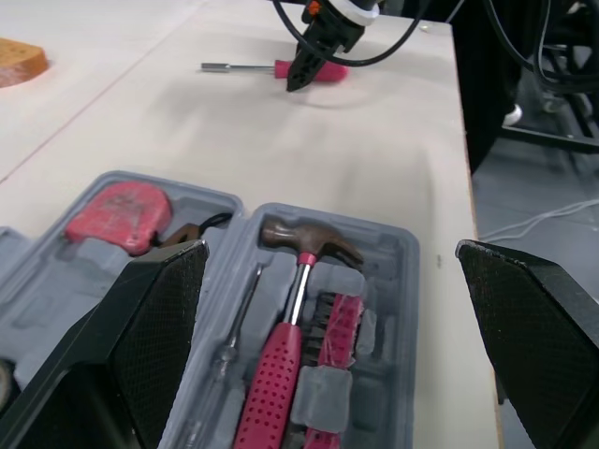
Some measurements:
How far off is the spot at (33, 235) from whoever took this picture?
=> Approximately 25.6 cm.
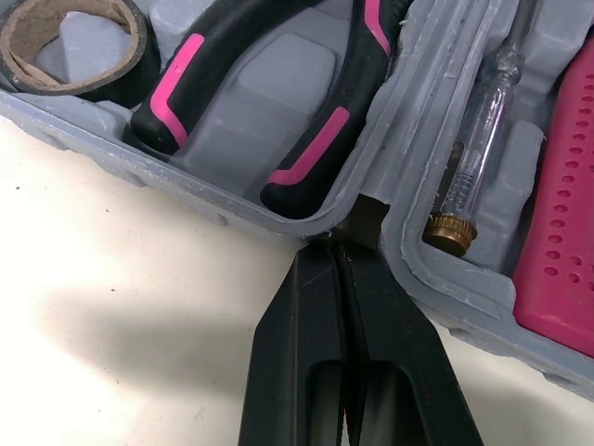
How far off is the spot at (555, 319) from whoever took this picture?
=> Approximately 7.5 cm.
